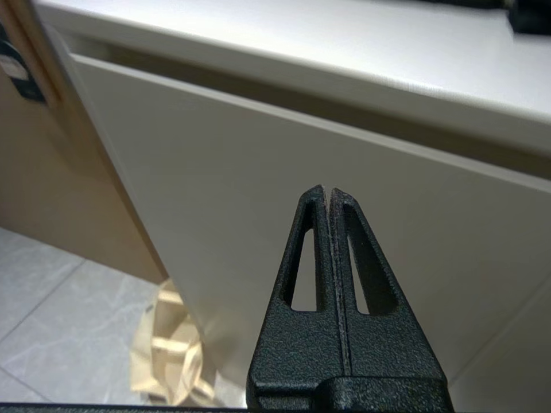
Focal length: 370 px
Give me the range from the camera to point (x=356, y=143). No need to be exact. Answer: 32 cm.
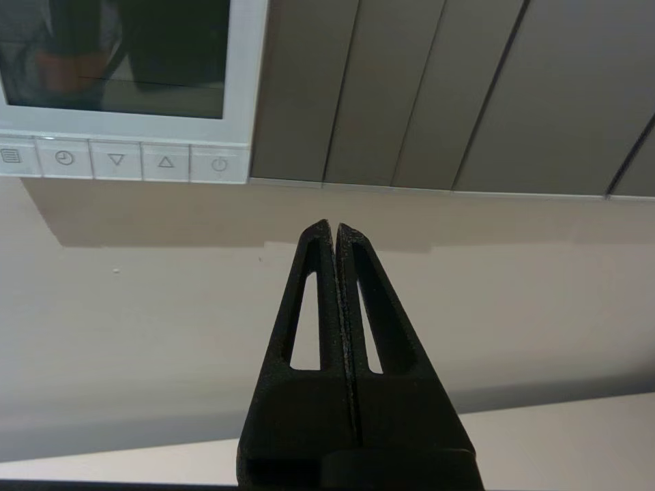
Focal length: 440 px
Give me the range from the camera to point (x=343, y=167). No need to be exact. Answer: 17 cm.
